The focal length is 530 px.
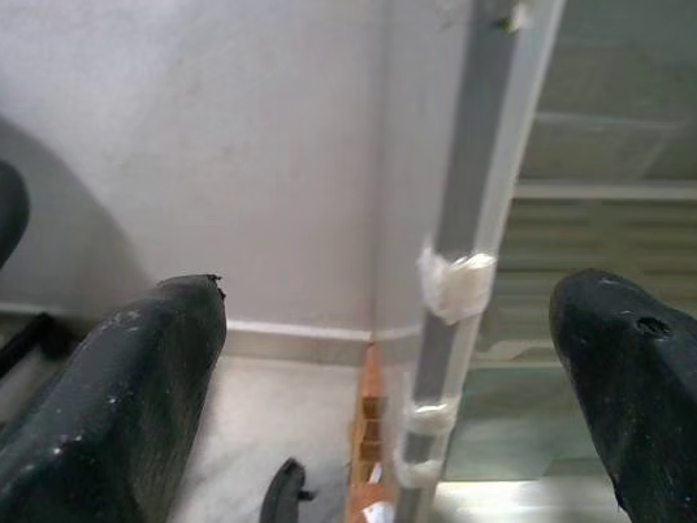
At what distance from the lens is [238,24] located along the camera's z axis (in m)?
0.629

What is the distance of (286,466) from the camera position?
0.859 metres

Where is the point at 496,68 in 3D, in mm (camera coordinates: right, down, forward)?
(55, -72, 196)

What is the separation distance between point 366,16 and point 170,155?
0.338 meters

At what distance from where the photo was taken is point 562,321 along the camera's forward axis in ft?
0.304

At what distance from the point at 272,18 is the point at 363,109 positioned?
15.3 centimetres

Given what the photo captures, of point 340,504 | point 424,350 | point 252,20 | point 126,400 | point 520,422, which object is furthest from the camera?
point 340,504

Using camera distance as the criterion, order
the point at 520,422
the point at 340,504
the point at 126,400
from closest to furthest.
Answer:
the point at 126,400, the point at 520,422, the point at 340,504

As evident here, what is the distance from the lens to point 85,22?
2.124 ft

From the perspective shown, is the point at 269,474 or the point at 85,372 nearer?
the point at 85,372

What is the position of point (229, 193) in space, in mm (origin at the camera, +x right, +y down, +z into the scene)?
(-177, -101, 792)

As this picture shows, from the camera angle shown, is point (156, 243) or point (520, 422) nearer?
point (520, 422)

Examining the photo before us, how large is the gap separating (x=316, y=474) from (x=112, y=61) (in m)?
0.675

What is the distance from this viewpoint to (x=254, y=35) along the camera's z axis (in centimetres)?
63.6

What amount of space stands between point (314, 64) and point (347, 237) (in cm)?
27.1

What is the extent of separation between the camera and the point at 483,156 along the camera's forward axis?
222 millimetres

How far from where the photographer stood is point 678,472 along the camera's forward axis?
65 millimetres

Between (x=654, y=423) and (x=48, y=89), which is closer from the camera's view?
(x=654, y=423)

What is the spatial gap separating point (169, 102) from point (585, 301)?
710mm

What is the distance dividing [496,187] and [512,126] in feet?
0.098

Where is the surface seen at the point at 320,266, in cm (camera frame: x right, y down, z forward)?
(-4.5, 0.8, 86.2)

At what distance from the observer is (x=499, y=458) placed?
1.854 ft

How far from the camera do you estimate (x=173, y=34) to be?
646 millimetres
